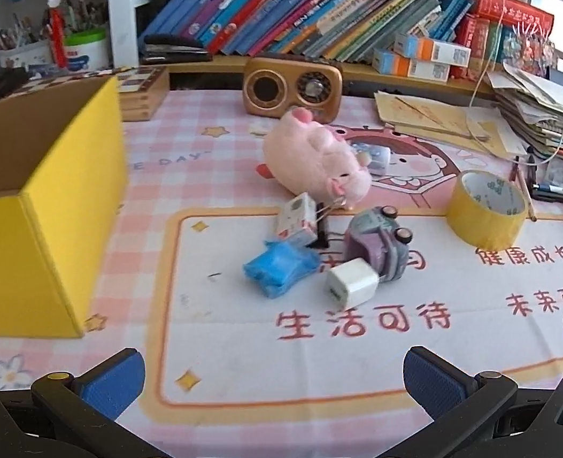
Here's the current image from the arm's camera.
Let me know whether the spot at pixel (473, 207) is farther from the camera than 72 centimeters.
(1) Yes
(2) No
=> 2
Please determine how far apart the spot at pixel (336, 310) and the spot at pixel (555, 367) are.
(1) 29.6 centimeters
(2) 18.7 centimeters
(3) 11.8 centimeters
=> 2
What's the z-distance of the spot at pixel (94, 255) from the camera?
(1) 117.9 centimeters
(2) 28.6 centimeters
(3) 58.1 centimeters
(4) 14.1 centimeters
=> 2
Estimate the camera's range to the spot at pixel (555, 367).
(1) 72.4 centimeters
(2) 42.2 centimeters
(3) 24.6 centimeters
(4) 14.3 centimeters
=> 3
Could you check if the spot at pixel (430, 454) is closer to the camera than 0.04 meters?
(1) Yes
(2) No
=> 2
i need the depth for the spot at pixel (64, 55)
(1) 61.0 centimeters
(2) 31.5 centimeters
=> 1
